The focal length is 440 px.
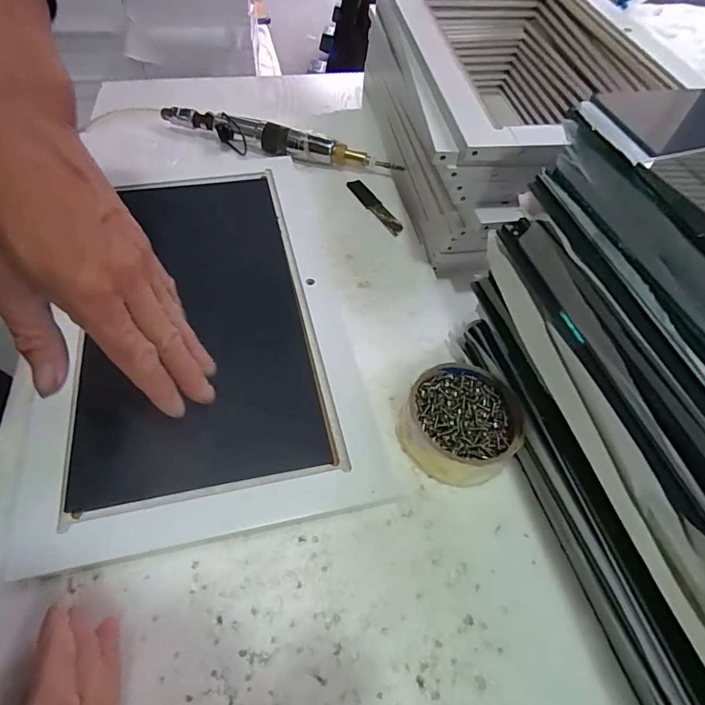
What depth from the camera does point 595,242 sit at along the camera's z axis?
0.262 metres

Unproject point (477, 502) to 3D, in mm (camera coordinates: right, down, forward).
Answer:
(89, 108, 328)

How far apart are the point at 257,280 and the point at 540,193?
30.7cm

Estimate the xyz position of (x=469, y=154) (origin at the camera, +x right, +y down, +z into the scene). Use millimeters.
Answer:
(90, -155, 353)

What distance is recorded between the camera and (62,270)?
0.209 metres

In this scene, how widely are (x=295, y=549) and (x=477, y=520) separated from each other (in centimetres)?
13.0

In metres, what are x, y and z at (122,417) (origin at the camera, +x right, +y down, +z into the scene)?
(-0.176, 0.050, 0.323)

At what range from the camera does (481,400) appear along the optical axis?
1.141ft

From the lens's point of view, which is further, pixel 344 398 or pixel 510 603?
pixel 344 398

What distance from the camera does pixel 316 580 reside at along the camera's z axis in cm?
28.6

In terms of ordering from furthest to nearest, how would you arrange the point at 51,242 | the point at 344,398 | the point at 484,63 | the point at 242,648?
the point at 484,63 → the point at 344,398 → the point at 242,648 → the point at 51,242

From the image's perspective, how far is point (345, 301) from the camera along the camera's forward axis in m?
0.430

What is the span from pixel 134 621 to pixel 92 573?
0.042m

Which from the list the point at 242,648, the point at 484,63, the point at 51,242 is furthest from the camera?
the point at 484,63

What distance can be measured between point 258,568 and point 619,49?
2.106 feet

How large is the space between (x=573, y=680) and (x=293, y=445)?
8.93 inches

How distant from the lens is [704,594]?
202 mm

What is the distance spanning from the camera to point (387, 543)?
305 millimetres

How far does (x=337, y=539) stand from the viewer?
0.991 feet

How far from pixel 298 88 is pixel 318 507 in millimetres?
682

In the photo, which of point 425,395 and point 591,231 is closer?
point 591,231

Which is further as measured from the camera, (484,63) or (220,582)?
(484,63)

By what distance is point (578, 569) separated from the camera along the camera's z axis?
11.96 inches
